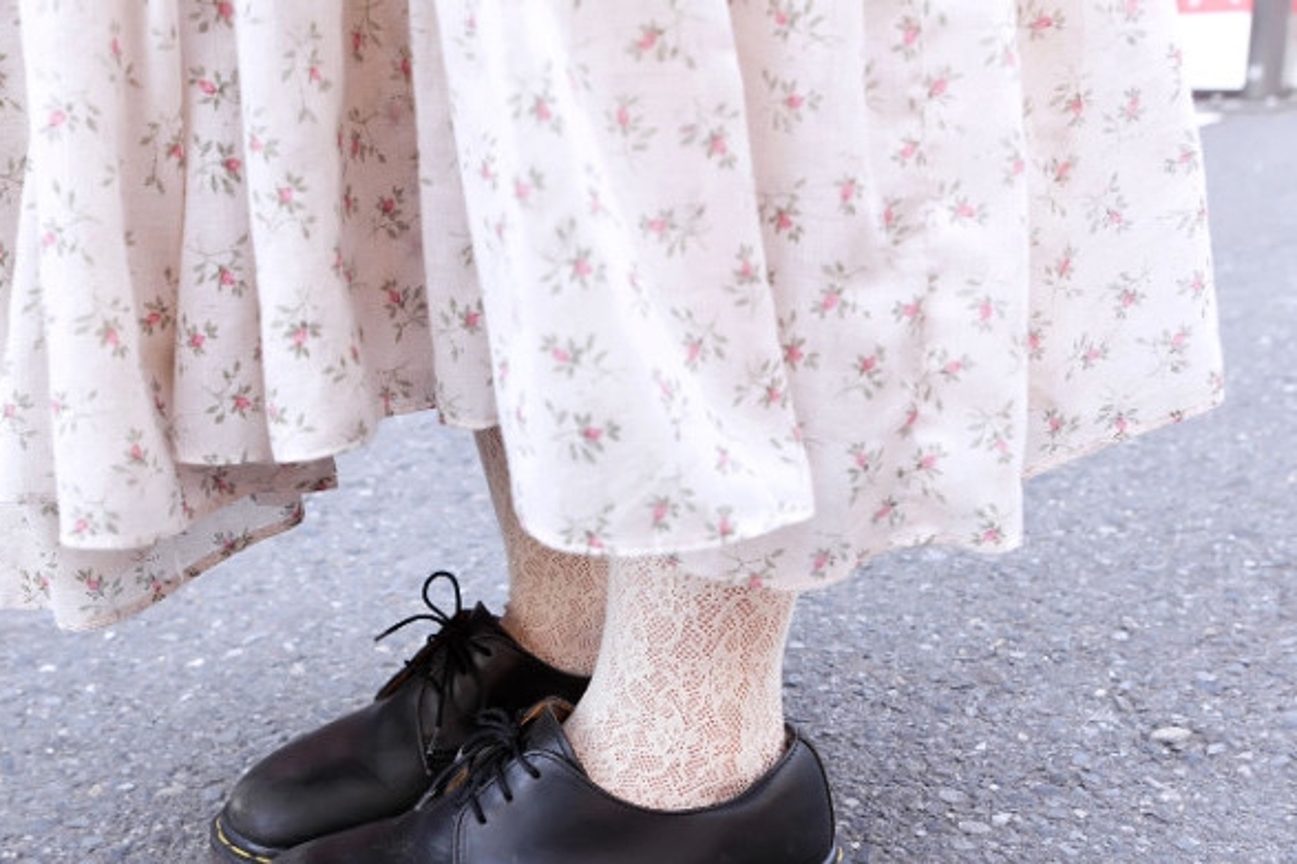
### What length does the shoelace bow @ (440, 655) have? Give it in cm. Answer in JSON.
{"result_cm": 9.1}

